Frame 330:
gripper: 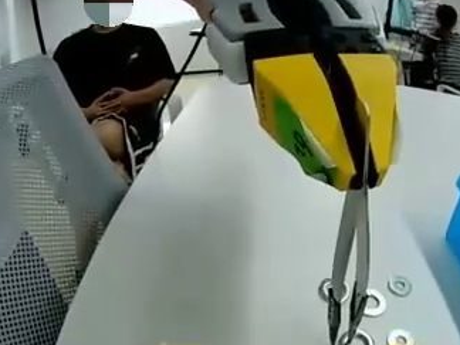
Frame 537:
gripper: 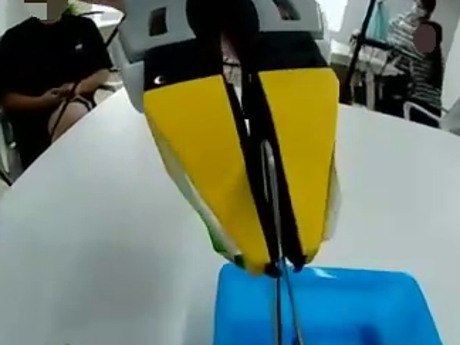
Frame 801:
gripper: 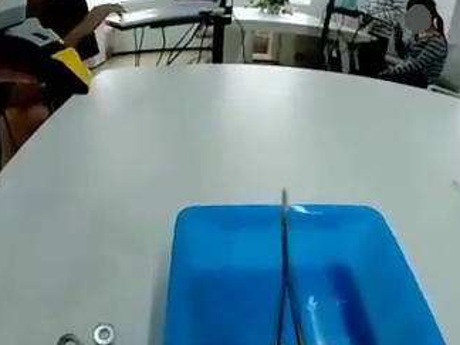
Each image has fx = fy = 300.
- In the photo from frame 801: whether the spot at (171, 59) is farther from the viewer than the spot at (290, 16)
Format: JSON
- {"value": true}
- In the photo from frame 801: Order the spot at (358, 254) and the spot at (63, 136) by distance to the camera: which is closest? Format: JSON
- {"value": "spot at (358, 254)"}
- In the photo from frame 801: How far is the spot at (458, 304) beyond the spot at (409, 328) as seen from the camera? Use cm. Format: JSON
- {"value_cm": 4.2}
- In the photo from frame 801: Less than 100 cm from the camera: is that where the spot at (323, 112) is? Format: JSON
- {"value": true}
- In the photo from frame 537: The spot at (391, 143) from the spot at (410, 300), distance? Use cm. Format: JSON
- {"value_cm": 40.6}
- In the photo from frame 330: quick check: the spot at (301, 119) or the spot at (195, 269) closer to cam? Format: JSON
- {"value": "spot at (301, 119)"}
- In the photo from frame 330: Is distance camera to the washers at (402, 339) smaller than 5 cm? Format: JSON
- {"value": false}
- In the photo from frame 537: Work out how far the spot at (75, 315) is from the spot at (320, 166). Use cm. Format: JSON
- {"value_cm": 19.3}
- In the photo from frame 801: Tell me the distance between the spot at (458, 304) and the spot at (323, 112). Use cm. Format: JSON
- {"value_cm": 33.6}
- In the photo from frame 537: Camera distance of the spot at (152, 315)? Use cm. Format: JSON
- {"value_cm": 18.0}
